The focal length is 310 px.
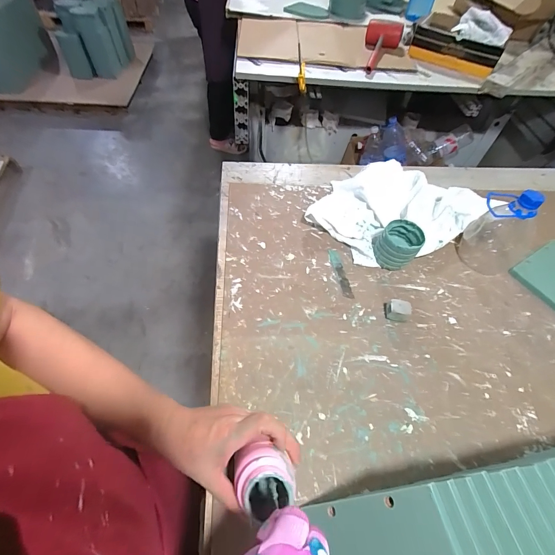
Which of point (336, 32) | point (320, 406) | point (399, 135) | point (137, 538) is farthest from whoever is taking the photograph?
point (399, 135)

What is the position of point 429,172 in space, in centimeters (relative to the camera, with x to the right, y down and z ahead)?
(35.9, -24.7, 73.2)

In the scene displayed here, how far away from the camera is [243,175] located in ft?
2.210

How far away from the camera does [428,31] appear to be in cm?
104.6

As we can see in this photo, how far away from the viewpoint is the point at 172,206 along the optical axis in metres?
1.914

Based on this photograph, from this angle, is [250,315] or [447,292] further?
[447,292]

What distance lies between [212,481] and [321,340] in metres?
0.226

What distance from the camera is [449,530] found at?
0.242m

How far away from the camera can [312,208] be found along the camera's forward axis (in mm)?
569

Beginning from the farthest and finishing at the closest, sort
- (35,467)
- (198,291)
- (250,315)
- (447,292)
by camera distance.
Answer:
1. (198,291)
2. (447,292)
3. (250,315)
4. (35,467)

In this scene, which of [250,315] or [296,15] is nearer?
[250,315]

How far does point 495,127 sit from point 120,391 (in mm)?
1907

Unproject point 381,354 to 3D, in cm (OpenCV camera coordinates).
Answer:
(14.9, 11.0, 44.4)

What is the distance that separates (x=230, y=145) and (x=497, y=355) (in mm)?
2151

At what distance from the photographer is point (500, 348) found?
464mm

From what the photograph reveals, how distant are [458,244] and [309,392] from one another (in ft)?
1.328

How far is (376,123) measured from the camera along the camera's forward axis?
4.753 feet

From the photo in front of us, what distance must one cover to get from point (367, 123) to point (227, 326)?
4.529 ft

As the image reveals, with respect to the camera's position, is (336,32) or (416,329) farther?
(336,32)

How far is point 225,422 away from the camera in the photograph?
0.310 meters

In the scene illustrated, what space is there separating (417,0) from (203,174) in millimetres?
1409

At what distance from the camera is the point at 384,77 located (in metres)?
1.023

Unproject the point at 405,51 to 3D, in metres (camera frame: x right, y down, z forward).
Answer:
(0.477, -0.843, 1.152)
